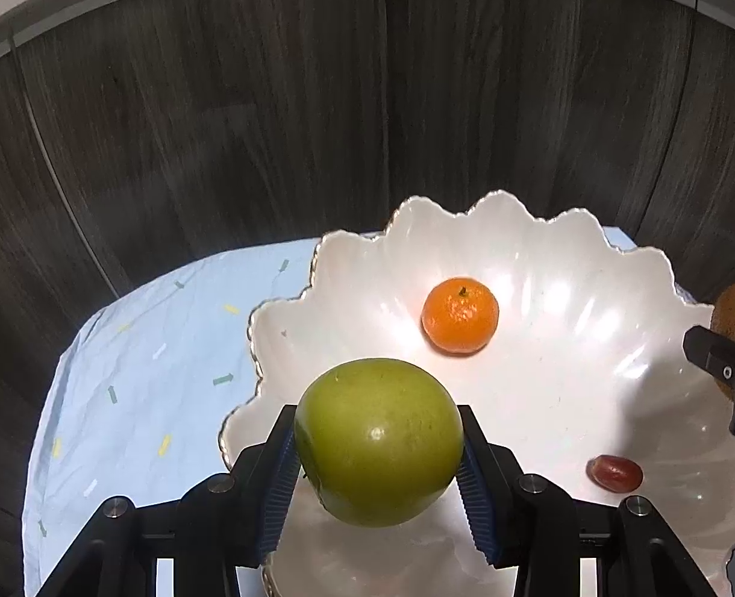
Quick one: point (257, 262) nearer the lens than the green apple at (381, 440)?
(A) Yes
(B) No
B

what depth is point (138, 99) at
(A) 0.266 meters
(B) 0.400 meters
A

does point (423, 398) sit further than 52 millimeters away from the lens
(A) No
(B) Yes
B

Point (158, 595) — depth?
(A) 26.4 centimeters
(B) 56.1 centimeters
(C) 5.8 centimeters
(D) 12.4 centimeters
D

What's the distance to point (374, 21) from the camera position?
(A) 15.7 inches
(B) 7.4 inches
A

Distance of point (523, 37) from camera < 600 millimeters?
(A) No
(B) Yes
B

